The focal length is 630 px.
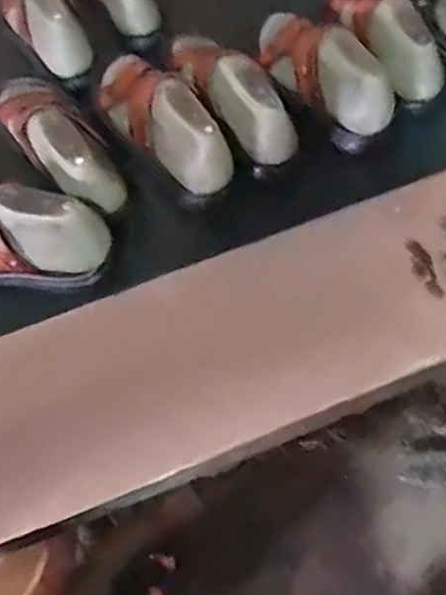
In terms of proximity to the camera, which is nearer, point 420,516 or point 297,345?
point 297,345

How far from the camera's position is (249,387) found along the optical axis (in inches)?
39.00

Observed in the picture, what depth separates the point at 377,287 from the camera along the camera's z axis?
0.941 m

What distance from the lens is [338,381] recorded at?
1.031 meters

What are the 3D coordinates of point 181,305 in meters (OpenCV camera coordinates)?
(-0.054, 0.011, 0.833)

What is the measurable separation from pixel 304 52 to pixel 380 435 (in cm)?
74.1

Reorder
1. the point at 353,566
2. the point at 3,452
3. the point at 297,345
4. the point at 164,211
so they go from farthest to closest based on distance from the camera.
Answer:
the point at 353,566 > the point at 297,345 > the point at 3,452 > the point at 164,211

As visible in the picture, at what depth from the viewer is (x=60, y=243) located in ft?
2.334

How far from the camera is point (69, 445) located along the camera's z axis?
36.22 inches

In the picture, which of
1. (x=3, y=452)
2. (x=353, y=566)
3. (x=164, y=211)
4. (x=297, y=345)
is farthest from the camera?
(x=353, y=566)

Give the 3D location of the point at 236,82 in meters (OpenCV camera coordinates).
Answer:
(0.016, -0.256, 0.752)

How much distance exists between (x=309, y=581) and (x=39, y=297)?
797mm

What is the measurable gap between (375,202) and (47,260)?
1.399 feet

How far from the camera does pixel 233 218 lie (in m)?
0.814

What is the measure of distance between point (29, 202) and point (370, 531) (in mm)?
910

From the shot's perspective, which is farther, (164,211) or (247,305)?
(247,305)

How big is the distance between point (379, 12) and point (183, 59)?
0.276 metres

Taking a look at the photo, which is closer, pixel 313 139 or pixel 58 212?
pixel 58 212

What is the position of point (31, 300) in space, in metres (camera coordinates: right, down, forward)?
(-0.231, 0.004, 0.778)

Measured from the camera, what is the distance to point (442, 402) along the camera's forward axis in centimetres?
129.5

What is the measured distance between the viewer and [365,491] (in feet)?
4.022

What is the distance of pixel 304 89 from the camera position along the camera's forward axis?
0.884 metres

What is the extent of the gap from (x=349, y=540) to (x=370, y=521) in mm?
55
